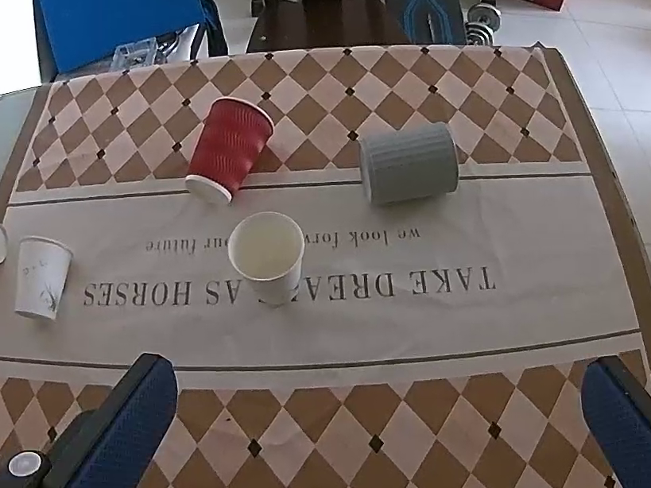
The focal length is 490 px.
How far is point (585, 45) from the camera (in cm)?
194.7
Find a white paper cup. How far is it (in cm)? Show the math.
Pixel: (267, 254)
Edges: (260, 300), (269, 211)
Apparent span = √((269 − 260)² + (300 − 211)²) = 89 px
Actual span ≈ 9.2 cm
Distance from the camera = focal length × actual span ÷ apparent span = 490 × 9.2 ÷ 89 = 50.7 cm
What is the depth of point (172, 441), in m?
0.442
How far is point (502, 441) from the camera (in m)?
0.459
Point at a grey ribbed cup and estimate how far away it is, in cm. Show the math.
Pixel: (409, 162)
Edges: (361, 173), (457, 155)
Apparent span = √((457 − 361)² + (173 − 155)²) = 98 px
Actual span ≈ 11.0 cm
Distance from the camera = focal length × actual span ÷ apparent span = 490 × 11.0 ÷ 98 = 55.0 cm
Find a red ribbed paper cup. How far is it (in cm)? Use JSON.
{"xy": [228, 149], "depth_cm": 55.5}
